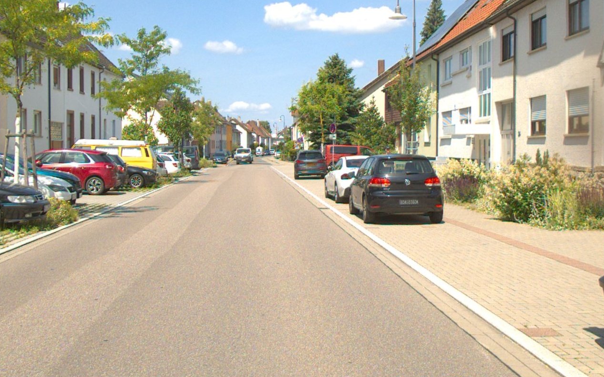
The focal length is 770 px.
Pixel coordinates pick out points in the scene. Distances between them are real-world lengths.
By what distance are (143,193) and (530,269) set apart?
2150cm

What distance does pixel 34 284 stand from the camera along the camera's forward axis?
910 cm

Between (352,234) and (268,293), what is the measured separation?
256 inches

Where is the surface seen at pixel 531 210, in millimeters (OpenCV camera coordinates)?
(5032, 453, 17080)

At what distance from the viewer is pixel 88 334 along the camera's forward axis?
6.51 metres

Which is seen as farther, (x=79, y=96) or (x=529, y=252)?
(x=79, y=96)

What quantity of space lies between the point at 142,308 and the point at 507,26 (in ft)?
86.0

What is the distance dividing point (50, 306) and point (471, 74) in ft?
100

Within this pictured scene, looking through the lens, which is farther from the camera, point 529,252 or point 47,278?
point 529,252

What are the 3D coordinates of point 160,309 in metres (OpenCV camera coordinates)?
(-1.39, 1.13, 7.50)

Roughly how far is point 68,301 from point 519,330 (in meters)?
4.50

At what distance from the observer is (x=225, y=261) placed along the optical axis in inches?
430

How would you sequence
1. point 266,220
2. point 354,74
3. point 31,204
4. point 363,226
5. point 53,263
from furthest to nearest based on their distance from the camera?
point 354,74, point 266,220, point 363,226, point 31,204, point 53,263

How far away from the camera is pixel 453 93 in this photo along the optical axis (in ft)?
130

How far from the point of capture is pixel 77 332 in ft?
21.8

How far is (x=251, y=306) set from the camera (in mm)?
7651

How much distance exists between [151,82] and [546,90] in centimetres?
1885

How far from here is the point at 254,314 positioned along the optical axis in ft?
24.3

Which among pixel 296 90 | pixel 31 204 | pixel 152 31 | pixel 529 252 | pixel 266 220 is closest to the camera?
pixel 529 252

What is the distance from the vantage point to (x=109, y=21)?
19.5 meters

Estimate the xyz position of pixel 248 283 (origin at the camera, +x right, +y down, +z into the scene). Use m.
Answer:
(-0.63, 1.07, 9.12)

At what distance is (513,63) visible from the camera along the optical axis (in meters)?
29.9
